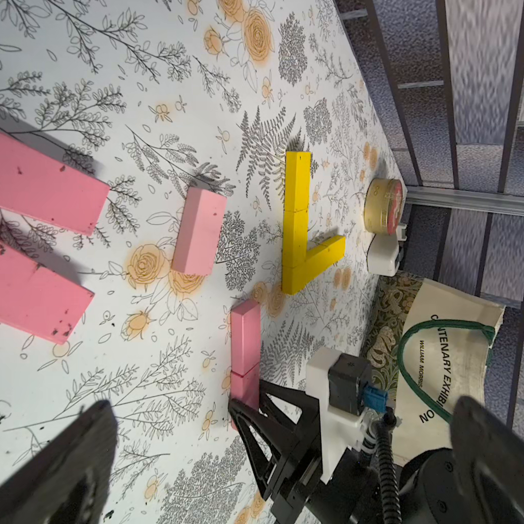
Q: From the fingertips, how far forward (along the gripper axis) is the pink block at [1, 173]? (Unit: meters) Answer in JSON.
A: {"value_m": 0.078}
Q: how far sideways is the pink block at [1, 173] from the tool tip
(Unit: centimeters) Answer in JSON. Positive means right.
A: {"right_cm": -12.0}
